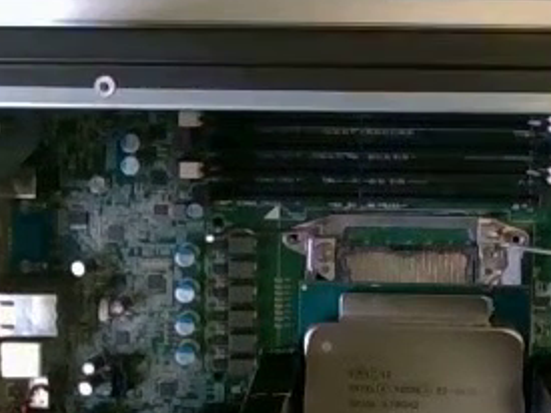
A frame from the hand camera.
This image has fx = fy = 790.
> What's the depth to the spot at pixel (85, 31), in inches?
7 in
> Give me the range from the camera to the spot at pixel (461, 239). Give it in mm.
328 mm
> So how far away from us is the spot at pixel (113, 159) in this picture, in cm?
34 cm
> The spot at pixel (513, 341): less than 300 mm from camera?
yes
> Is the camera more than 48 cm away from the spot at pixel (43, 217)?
no
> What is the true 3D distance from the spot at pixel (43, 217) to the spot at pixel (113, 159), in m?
0.04 m
